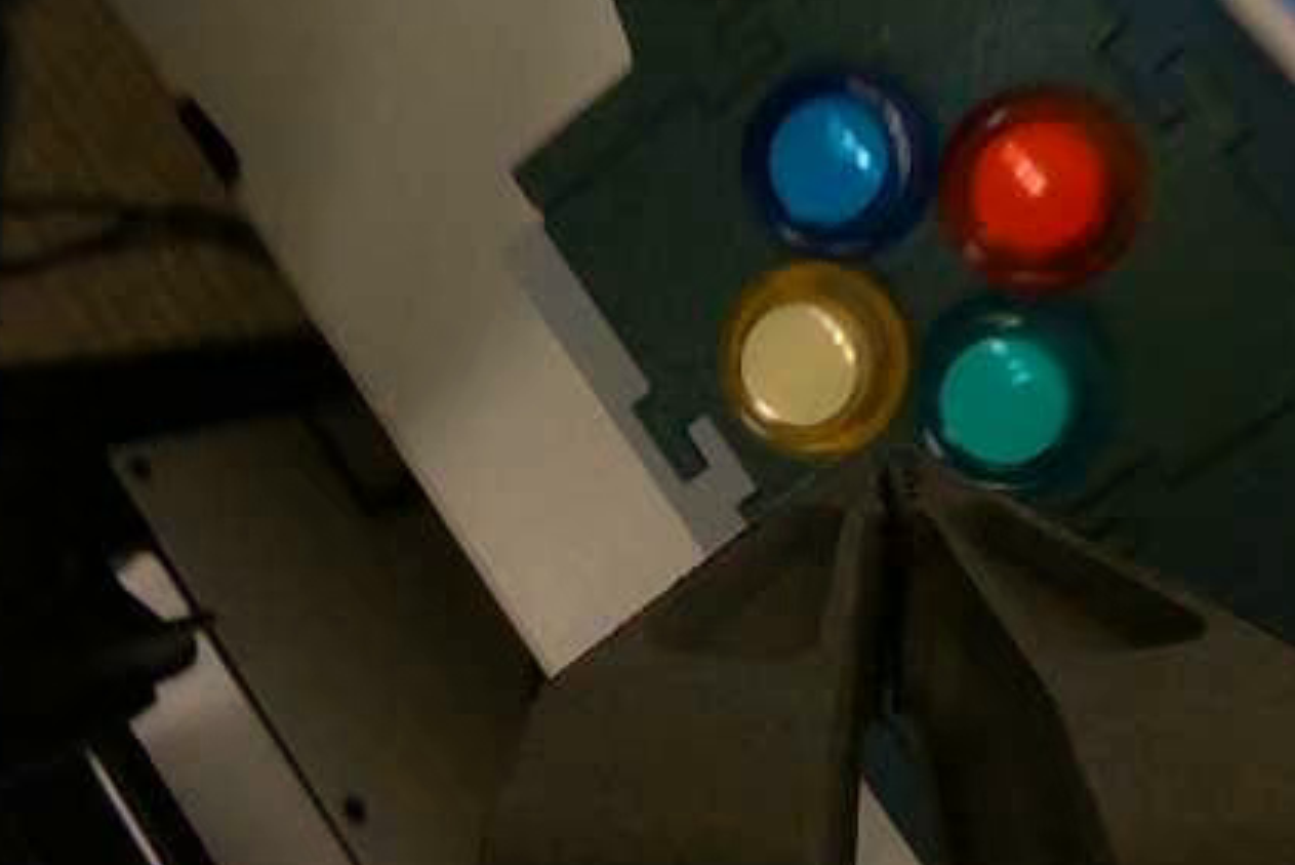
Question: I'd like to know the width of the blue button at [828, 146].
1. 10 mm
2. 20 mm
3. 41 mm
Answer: 2

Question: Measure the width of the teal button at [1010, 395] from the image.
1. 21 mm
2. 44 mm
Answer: 1

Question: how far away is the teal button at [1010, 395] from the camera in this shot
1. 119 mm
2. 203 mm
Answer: 2

